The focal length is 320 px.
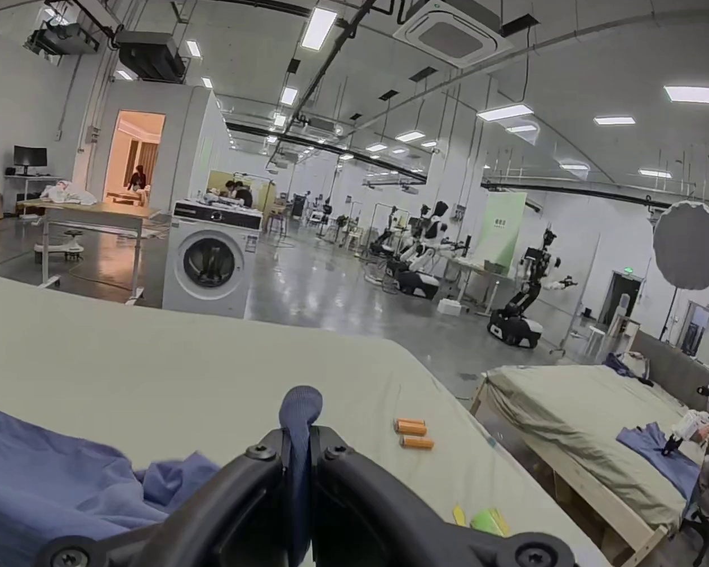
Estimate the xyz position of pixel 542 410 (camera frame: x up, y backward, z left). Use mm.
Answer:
(-538, -1187, -836)

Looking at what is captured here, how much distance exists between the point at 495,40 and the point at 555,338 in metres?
3.94

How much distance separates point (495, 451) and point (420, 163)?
342.47 inches

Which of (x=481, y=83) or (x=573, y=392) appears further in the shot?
(x=481, y=83)

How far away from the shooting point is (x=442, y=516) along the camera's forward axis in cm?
42.9

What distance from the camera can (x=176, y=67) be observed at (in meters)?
4.77

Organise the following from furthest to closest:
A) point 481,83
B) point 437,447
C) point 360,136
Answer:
point 360,136, point 481,83, point 437,447

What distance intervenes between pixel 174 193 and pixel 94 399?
678.0cm

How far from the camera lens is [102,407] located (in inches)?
16.66

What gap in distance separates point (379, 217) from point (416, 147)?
2274mm

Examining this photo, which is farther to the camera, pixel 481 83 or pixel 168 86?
pixel 481 83

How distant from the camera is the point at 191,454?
1.302ft

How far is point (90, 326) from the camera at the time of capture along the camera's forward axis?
25.31 inches

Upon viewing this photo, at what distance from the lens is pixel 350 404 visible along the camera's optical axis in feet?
2.32

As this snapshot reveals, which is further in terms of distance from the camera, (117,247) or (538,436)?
(117,247)

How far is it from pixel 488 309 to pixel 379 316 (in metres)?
2.58

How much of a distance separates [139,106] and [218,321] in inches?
277.63

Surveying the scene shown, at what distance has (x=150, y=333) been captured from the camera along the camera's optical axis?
731 mm

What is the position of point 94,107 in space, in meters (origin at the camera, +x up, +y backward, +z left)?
(3.738, -4.393, 5.150)

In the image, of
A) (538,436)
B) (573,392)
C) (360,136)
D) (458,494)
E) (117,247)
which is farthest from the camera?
(360,136)

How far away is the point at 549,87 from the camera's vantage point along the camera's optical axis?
17.866ft

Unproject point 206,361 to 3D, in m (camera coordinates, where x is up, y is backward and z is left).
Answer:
(-0.190, -0.701, 0.355)

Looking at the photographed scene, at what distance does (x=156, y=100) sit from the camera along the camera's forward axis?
5.21m
